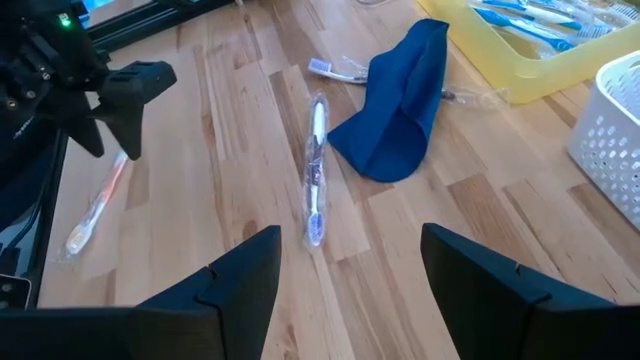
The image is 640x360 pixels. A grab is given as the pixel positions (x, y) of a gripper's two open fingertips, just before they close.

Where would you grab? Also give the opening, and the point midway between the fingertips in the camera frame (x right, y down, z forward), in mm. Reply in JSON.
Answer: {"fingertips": [[61, 254], [103, 237]], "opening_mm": 54, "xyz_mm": [-281, 76, 368]}

